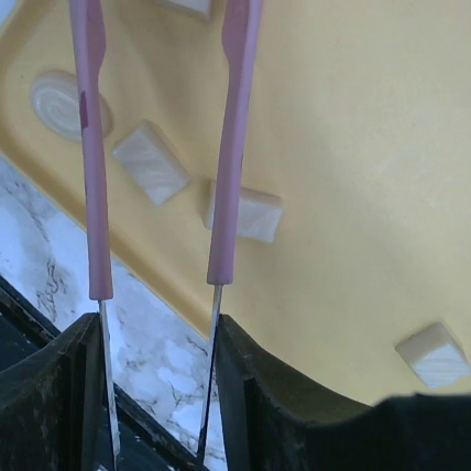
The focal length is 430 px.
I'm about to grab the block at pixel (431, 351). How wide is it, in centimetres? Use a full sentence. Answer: The block at pixel (431, 351) is approximately 2.5 centimetres in width.
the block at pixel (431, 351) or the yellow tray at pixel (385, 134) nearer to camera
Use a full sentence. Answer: In this photo, of the block at pixel (431, 351) and the yellow tray at pixel (385, 134), the one closer to the camera is the yellow tray.
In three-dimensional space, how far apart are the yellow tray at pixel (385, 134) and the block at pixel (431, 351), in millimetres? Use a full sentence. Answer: The distance of the yellow tray at pixel (385, 134) from the block at pixel (431, 351) is about 114 millimetres.
